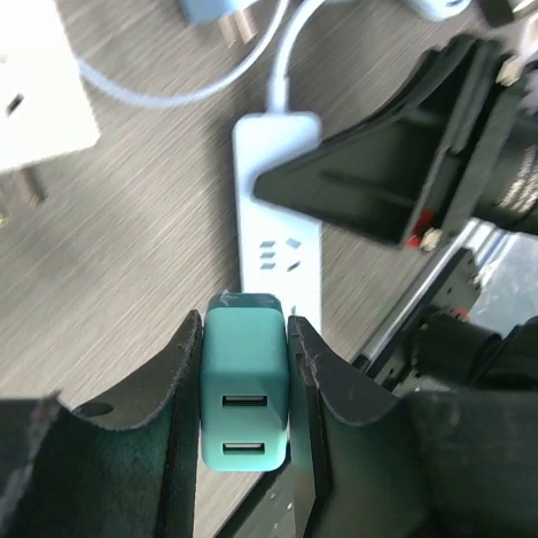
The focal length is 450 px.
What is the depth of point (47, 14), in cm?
13.2
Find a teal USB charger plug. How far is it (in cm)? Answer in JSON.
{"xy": [244, 368], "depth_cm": 12.1}
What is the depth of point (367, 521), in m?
0.06
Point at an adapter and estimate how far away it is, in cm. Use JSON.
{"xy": [225, 5], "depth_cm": 19.1}
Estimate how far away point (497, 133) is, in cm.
19.8
